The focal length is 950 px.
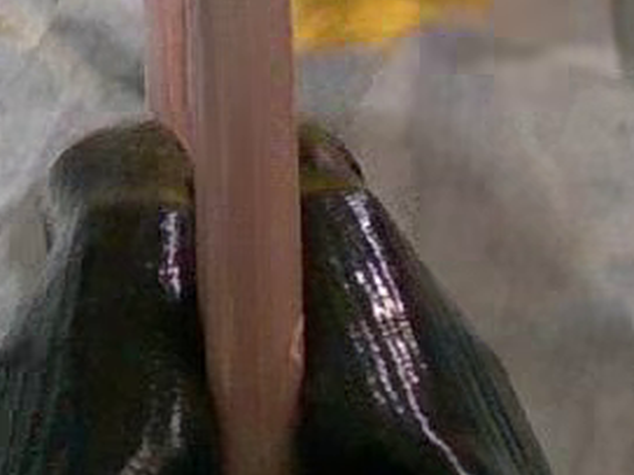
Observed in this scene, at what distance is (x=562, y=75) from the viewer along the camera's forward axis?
790 millimetres

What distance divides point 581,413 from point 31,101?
493 mm

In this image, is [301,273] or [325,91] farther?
[325,91]

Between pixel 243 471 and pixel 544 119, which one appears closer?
pixel 243 471

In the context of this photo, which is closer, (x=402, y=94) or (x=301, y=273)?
(x=301, y=273)

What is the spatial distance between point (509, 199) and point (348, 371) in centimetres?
73.0

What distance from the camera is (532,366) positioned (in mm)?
764

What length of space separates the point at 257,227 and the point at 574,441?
2.434 ft

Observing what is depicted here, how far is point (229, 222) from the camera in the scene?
0.063 metres

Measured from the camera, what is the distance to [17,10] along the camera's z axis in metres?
0.771

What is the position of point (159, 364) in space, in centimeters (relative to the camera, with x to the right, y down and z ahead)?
(-1.0, 0.8, 5.9)

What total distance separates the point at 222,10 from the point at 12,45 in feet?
2.469

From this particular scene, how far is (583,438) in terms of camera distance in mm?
764

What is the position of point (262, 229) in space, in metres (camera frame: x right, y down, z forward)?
(-0.004, -0.001, 0.063)

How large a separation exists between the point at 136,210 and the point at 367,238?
0.016 metres

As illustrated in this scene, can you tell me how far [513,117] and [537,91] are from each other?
0.029 meters

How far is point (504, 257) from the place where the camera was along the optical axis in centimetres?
77.0

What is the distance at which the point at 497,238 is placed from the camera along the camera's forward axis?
771 millimetres

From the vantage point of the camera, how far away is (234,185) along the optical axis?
0.063 m

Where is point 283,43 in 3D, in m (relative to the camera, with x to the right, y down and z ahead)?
(-0.002, -0.013, 0.064)

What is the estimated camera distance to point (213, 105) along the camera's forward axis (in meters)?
0.063
